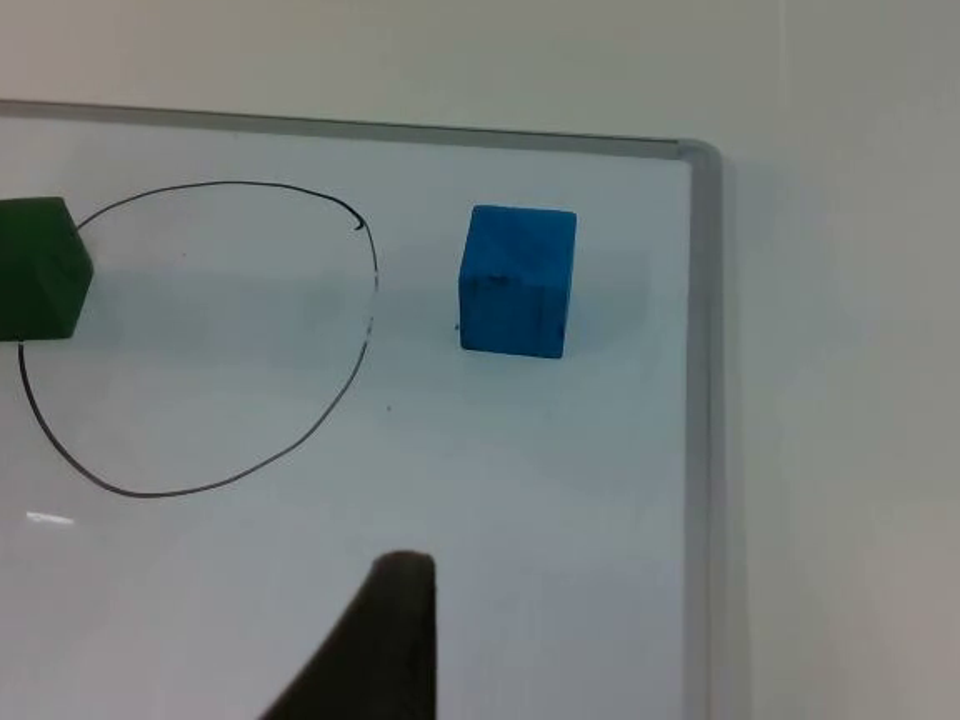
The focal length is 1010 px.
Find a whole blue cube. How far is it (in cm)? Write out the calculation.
Pixel: (517, 280)
Endpoints: (508, 353), (522, 209)
Span in the image = sqrt((522 - 508)^2 + (353 - 209)^2) = 145 px
Actual span: about 6.7 cm
Depth = focal length * actual span / span in the image = 1010 * 6.7 / 145 = 46.7 cm
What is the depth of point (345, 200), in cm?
55.6
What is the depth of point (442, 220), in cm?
54.3
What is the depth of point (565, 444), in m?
0.445
